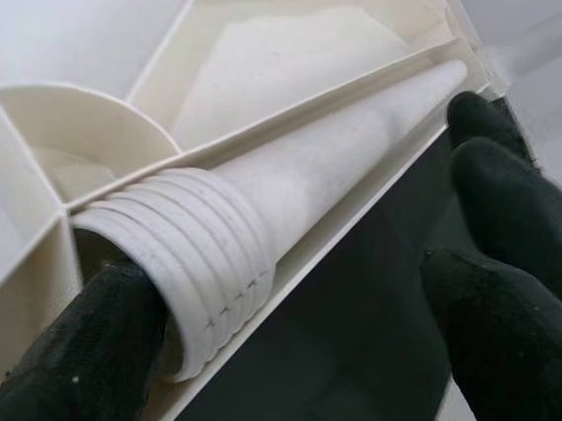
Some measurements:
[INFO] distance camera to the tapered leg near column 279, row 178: 12.4 centimeters
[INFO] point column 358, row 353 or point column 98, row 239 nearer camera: point column 98, row 239
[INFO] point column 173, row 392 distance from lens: 9.2 centimeters
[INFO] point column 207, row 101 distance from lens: 17.2 centimeters
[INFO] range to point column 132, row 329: 7.0 centimeters
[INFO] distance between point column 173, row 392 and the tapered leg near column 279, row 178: 6.5 centimeters
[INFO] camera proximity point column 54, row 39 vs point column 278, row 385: point column 54, row 39
